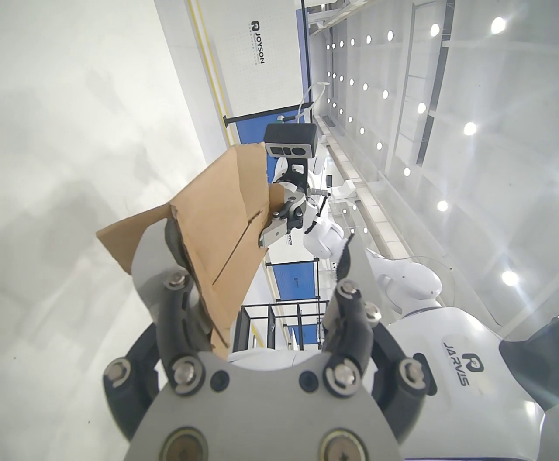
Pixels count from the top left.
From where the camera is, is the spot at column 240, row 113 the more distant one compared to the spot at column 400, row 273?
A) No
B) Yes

B

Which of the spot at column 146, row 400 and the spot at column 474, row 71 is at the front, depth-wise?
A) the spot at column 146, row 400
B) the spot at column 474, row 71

A

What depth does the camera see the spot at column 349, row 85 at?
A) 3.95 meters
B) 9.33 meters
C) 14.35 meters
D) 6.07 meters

D

